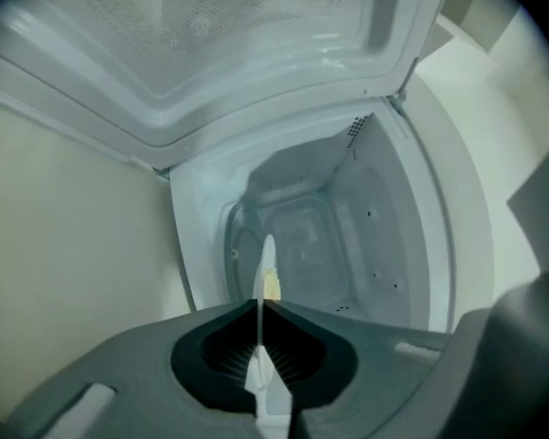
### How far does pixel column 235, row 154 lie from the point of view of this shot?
0.127 meters.

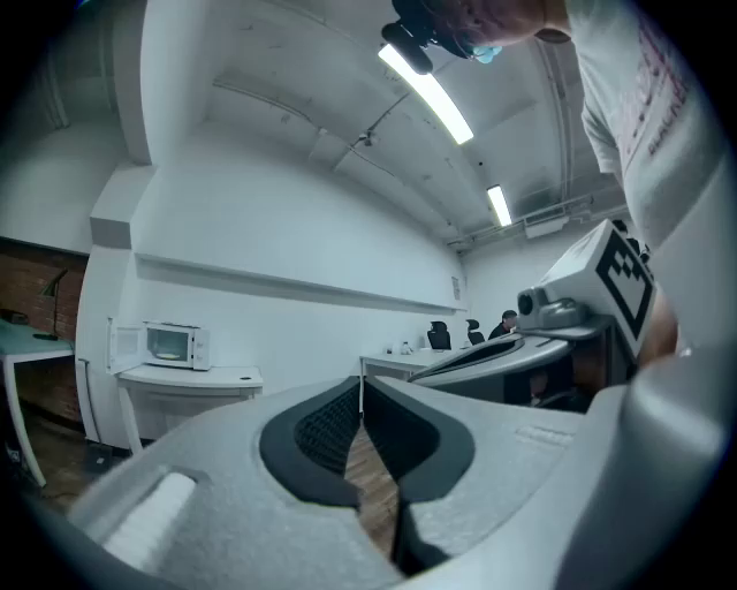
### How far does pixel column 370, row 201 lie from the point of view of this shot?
2.317 meters.

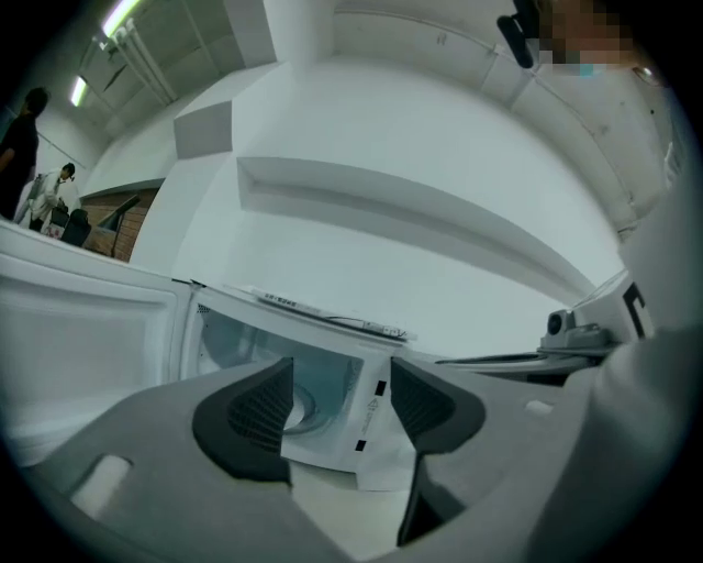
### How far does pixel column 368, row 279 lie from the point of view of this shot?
0.566 meters.

